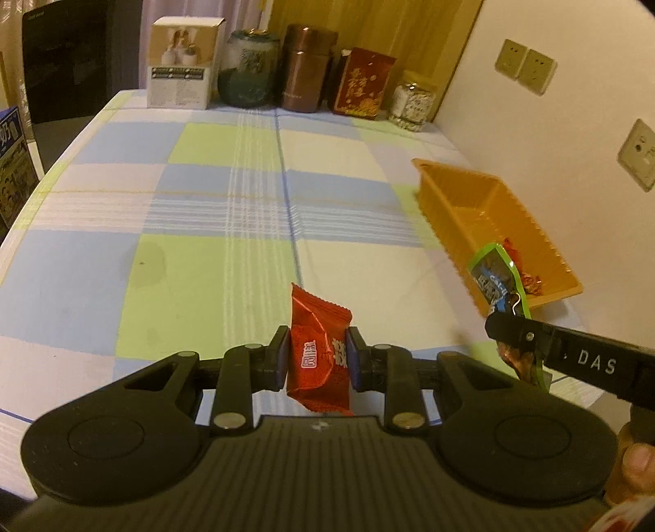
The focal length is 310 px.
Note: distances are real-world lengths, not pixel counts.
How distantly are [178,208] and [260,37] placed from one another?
40.2 centimetres

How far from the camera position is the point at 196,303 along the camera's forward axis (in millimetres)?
267

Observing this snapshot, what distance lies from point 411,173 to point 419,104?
24.2 cm

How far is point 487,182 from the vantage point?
0.48 meters

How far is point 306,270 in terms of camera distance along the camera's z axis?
0.33m

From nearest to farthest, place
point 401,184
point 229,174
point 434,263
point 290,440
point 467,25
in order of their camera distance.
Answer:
point 290,440 < point 434,263 < point 229,174 < point 401,184 < point 467,25

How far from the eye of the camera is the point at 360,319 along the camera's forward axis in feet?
0.98

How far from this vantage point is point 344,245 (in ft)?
1.20

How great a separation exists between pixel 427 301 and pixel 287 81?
0.52 m

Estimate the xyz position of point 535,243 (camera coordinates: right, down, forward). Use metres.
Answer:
(0.352, -0.025, 0.407)

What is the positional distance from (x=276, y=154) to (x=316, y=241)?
0.659 ft

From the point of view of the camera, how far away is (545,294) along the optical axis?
1.250 ft

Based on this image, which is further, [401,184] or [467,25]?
[467,25]

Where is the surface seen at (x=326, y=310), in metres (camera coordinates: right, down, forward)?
(0.003, 0.025, 0.145)

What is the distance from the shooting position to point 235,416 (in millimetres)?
62

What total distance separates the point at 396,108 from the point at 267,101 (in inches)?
12.15

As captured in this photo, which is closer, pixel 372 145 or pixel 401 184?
pixel 401 184

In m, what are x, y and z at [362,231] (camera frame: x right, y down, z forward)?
(0.055, -0.035, 0.389)

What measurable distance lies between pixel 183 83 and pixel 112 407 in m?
0.61

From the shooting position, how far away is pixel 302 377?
127 millimetres

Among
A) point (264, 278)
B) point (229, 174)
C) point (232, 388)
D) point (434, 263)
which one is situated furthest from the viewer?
point (229, 174)

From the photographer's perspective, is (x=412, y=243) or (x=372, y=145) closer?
(x=412, y=243)

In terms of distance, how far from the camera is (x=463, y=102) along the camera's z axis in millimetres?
663
